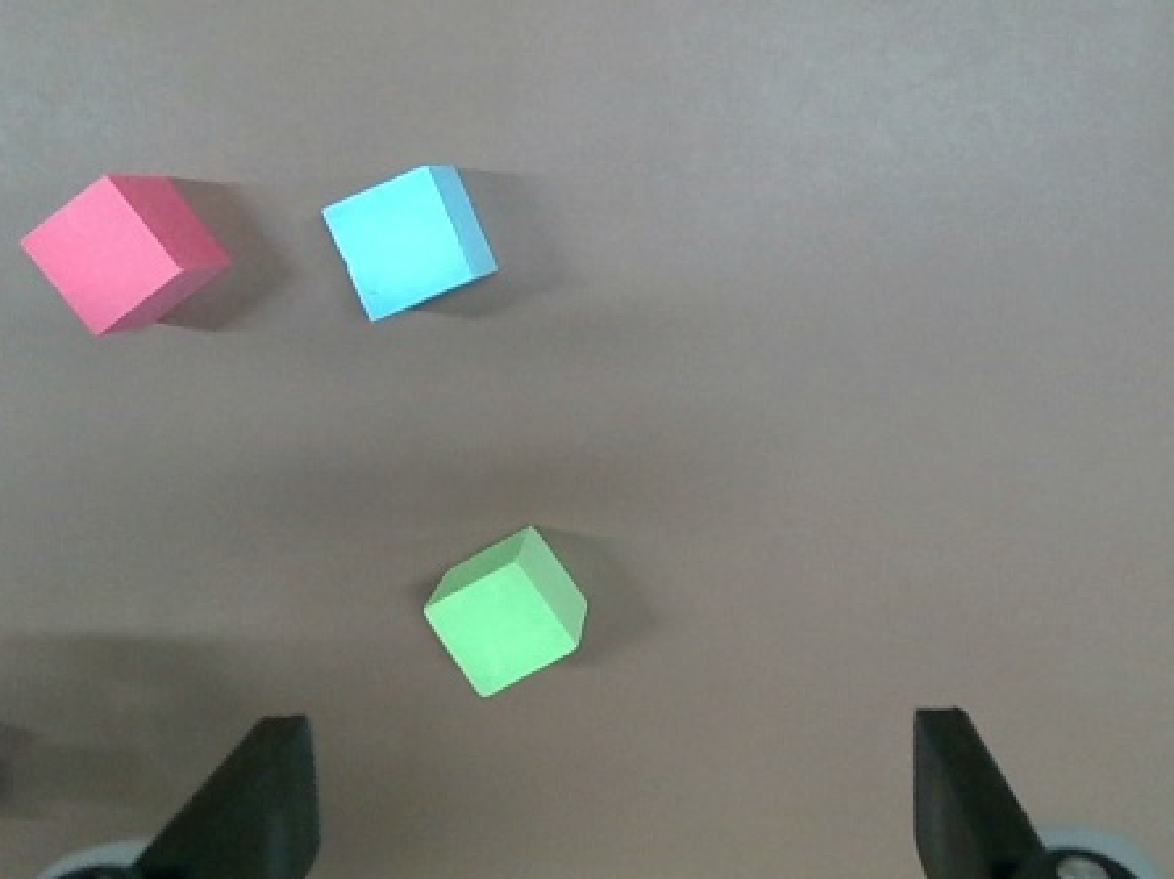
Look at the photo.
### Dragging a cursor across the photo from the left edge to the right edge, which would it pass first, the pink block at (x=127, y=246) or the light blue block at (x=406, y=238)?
the pink block

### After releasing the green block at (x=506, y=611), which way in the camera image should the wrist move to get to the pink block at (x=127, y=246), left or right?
left

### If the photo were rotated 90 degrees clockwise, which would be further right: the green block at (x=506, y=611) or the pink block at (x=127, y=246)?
the pink block

